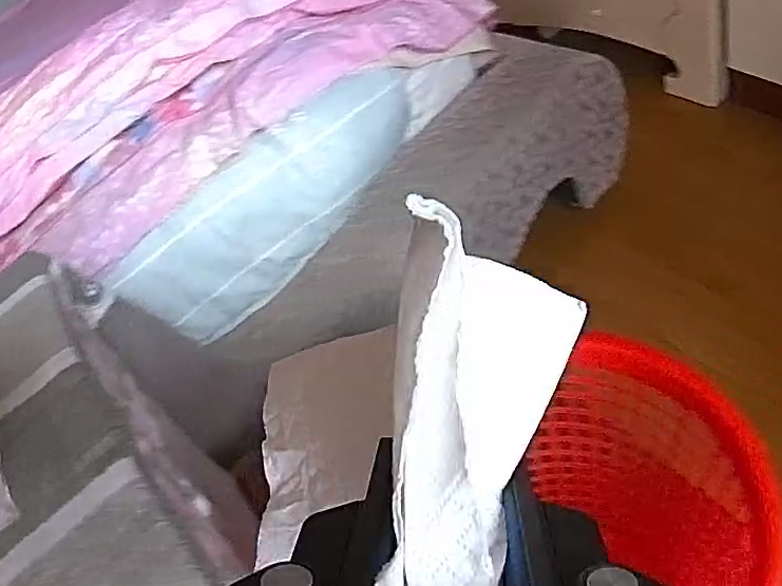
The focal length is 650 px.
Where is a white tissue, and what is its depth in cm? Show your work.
Location: (488, 339)
Opposite edges: (392, 403), (543, 414)
Apparent span = sqrt((543 - 392)**2 + (414 - 403)**2) = 151 px
Physical span ~ 2.4 cm
Distance from the camera = focal length * physical span / apparent span = 650 * 2.4 / 151 = 10.3 cm
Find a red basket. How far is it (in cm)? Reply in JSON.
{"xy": [641, 445], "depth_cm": 32.3}
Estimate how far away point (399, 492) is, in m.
0.095
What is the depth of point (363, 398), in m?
0.159
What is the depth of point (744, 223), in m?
1.064
